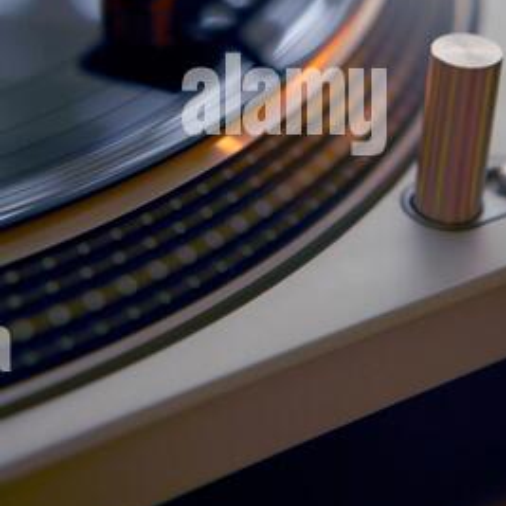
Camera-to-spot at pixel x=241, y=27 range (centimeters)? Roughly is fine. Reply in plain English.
I'd estimate 37 centimetres.

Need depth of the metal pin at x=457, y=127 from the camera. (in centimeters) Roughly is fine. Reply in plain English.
Estimated at 34 centimetres.

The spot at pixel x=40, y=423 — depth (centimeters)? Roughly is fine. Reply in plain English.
30 centimetres from the camera.

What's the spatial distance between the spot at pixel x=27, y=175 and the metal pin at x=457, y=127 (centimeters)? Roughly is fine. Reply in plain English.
About 7 centimetres.

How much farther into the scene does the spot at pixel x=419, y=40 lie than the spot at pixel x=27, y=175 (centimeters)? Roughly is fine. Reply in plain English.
My estimate is 5 centimetres.

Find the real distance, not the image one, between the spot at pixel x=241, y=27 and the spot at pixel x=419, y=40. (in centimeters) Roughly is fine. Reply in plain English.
Straight line: 3 centimetres.

